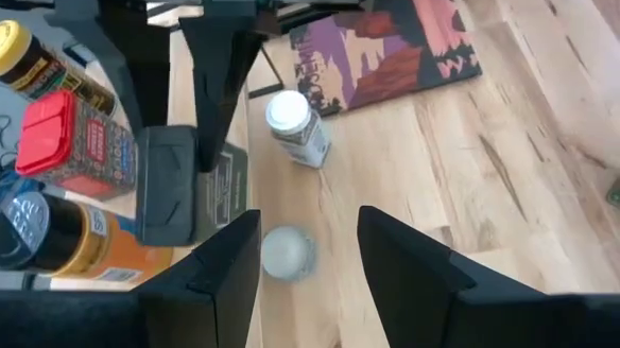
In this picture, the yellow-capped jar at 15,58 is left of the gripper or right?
left
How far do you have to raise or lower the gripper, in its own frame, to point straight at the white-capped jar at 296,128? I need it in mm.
27 down
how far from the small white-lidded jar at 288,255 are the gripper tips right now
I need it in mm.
264
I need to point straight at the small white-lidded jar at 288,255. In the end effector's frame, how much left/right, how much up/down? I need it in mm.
6 to the left, then 158 down
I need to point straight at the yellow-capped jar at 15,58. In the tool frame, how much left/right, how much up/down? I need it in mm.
222 to the left, then 42 up
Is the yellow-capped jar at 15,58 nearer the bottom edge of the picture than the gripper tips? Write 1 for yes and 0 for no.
0
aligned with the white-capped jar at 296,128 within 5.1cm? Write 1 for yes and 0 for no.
1
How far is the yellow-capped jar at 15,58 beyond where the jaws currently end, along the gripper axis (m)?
0.183
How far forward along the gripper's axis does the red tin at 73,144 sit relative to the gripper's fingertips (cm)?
14.5
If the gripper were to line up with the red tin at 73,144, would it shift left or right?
left
